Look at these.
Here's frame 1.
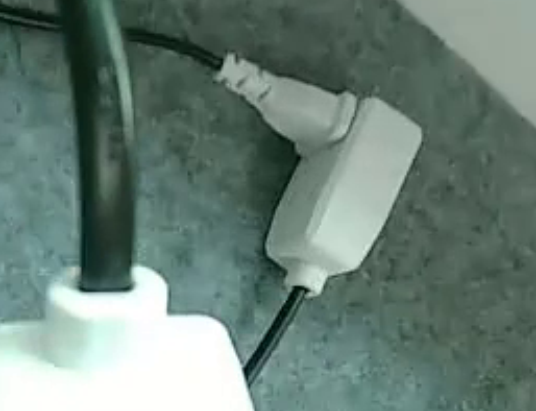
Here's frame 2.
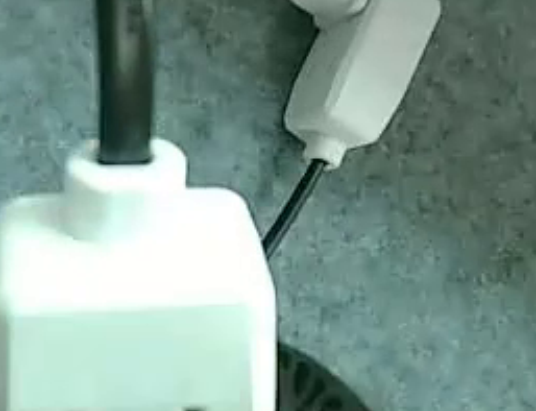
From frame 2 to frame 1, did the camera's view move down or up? Up.
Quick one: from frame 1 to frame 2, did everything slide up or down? Up.
